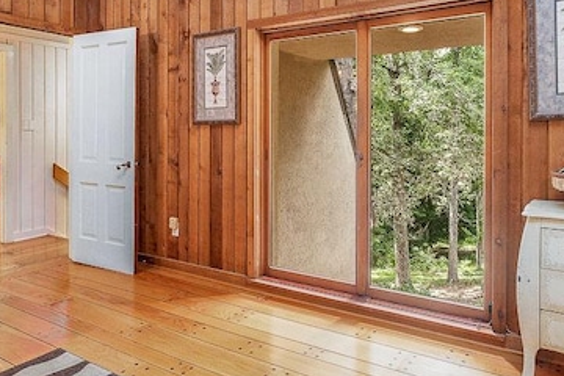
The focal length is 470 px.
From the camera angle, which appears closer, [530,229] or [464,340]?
[530,229]

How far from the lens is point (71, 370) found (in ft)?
8.47

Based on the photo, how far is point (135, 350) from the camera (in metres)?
2.80

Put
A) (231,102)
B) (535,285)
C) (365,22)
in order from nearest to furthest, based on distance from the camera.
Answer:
(535,285) → (365,22) → (231,102)

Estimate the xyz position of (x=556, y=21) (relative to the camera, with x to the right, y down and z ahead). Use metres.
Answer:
(1.44, -0.87, 2.27)

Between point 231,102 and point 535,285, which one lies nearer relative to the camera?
point 535,285

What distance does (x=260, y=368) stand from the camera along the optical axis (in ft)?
8.30

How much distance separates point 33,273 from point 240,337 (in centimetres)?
232

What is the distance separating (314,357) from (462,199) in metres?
1.30

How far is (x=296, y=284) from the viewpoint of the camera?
3533mm

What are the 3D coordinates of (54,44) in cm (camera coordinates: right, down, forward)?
(-261, -167, 558)

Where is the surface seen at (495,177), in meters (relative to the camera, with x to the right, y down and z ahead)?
(1.21, -0.06, 2.57)

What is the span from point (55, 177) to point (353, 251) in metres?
3.97

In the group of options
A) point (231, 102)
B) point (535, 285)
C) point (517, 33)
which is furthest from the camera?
point (231, 102)

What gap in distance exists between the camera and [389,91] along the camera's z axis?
10.1 ft

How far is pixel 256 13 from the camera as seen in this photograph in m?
3.45

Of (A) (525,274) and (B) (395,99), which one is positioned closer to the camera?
(A) (525,274)

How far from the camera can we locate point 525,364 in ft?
6.97

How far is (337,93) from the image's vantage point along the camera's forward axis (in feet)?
11.4

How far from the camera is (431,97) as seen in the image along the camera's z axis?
2974mm

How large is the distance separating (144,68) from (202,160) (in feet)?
3.48

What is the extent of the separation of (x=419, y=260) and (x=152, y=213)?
94.3 inches

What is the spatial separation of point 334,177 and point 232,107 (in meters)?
0.95
